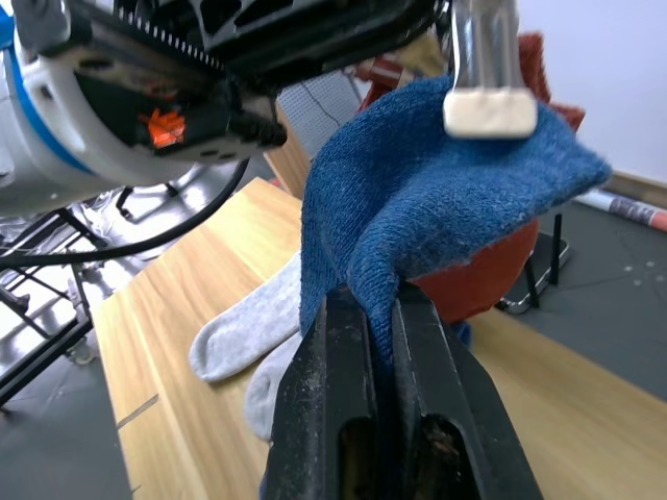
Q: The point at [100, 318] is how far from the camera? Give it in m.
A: 0.509 m
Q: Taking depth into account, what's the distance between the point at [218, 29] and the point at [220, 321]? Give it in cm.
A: 33.6 cm
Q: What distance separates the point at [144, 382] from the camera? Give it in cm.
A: 39.5 cm
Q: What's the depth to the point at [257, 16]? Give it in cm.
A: 9.9 cm
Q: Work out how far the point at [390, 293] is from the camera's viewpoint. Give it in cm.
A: 8.0 cm
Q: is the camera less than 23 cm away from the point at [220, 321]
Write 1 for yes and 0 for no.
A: 0
